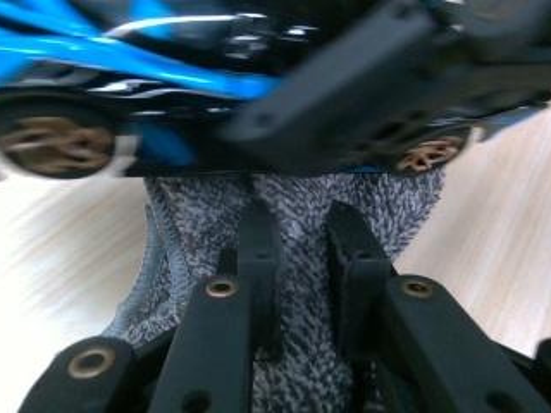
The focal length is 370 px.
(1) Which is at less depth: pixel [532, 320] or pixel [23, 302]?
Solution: Pixel [23, 302]
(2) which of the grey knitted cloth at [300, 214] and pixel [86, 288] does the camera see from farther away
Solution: Pixel [86, 288]
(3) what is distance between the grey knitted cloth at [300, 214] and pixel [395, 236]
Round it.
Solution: 3 cm
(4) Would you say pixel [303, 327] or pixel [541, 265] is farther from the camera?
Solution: Pixel [541, 265]
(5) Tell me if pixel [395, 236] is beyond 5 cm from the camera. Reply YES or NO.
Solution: YES
